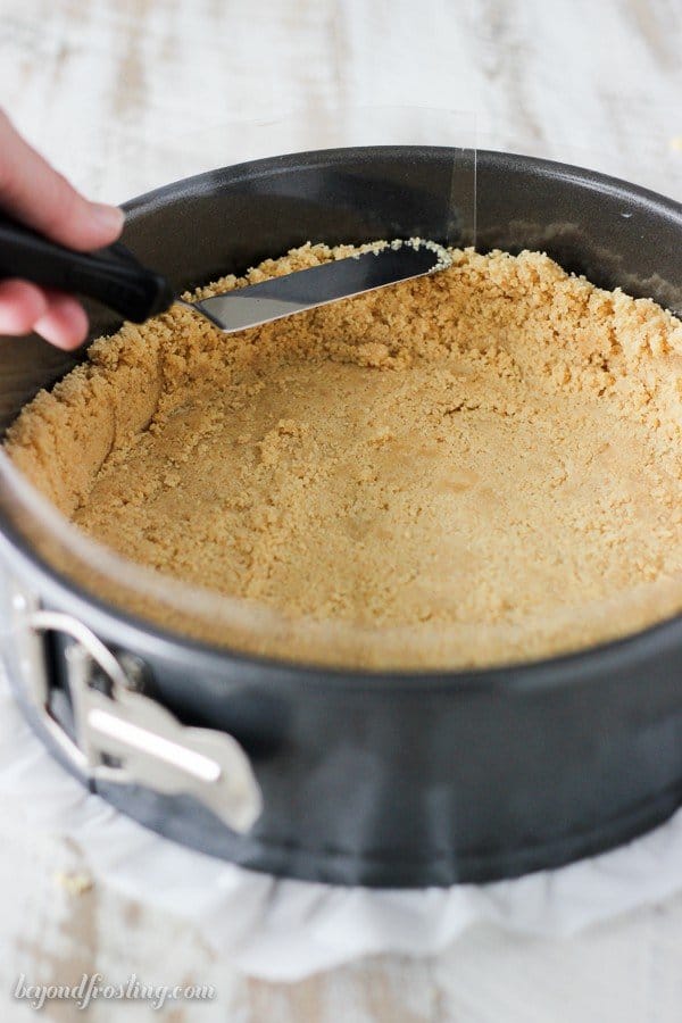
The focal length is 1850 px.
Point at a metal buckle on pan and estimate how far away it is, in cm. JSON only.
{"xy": [133, 726], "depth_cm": 48.2}
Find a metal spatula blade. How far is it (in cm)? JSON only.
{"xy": [317, 287], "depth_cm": 63.6}
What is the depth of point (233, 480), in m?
0.597
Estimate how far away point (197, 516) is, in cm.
57.9
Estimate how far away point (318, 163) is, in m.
0.649
